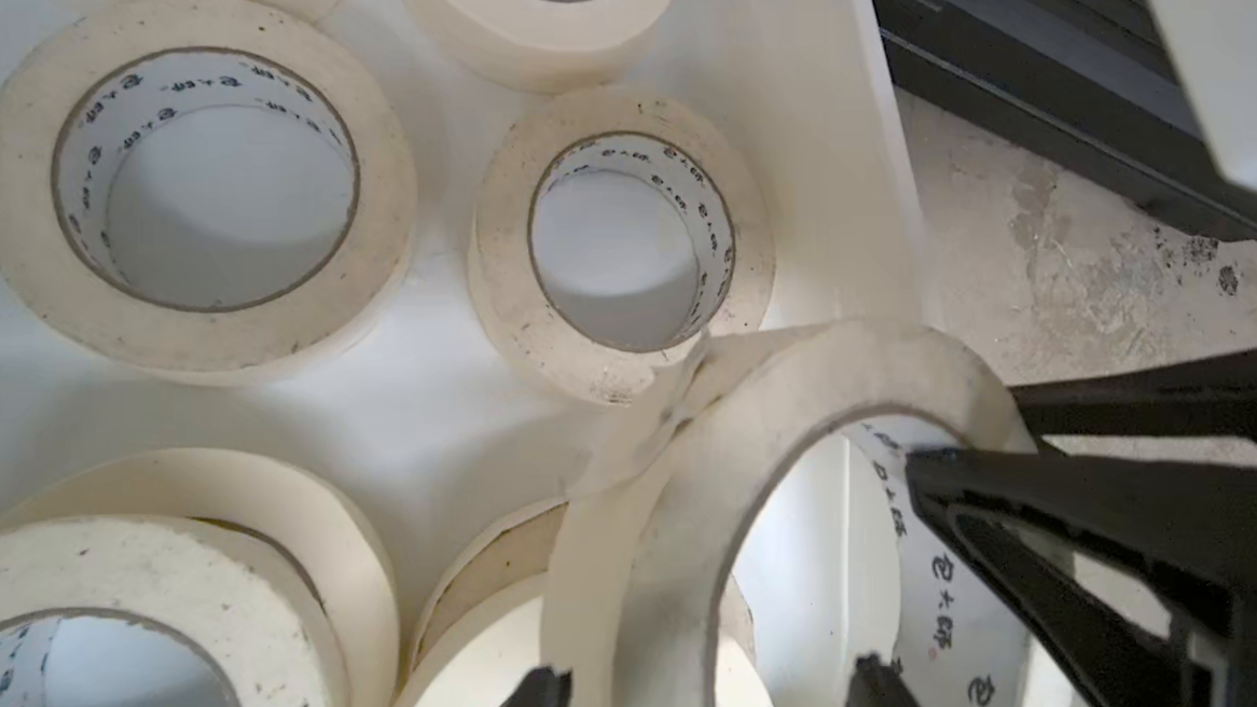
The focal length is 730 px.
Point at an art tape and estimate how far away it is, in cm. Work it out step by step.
Position in the image: (608, 130)
Edge pixels: (478, 315), (743, 161)
Span in pixels = √((743 − 478)² + (315 − 161)²) = 306 px
Physical span ≈ 11.7 cm
Distance = focal length × physical span / span in pixels = 730 × 11.7 / 306 = 27.9 cm
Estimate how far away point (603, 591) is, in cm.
11.5
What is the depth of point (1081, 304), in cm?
41.1
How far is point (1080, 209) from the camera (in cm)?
42.6
